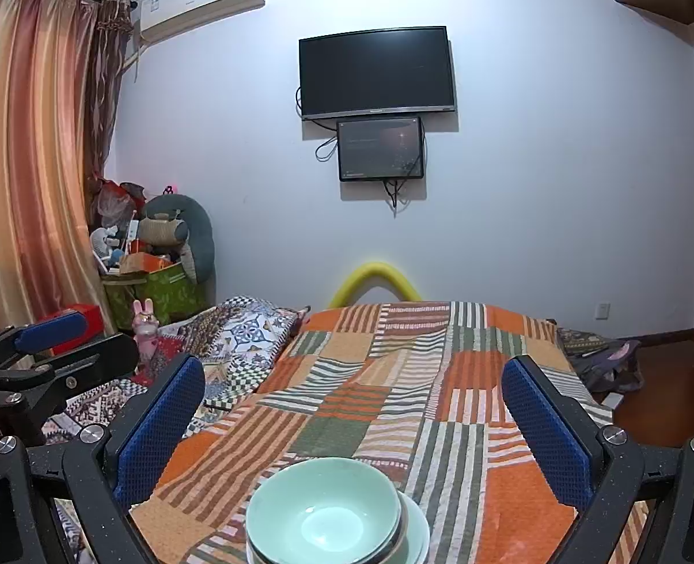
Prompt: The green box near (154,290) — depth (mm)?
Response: 1559 mm

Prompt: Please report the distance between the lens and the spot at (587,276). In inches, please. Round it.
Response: 62 in

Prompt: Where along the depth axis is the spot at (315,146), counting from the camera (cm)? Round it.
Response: 168 cm

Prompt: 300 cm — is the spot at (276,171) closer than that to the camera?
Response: Yes

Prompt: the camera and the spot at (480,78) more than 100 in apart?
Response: No

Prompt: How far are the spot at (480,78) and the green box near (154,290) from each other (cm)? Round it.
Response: 189 cm

